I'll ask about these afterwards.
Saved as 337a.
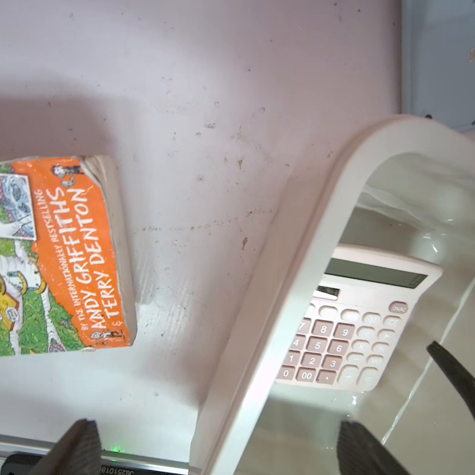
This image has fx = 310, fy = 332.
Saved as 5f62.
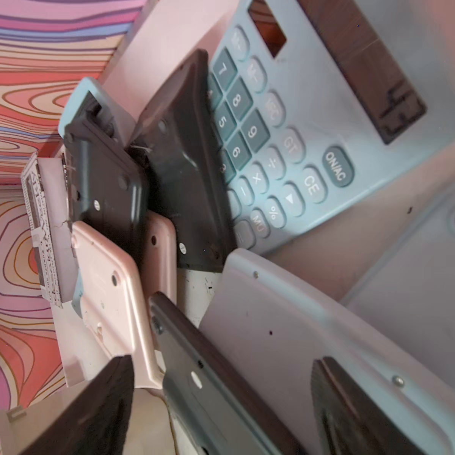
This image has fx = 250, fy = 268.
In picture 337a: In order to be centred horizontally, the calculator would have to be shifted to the left.
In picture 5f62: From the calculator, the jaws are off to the left as seen in the photo.
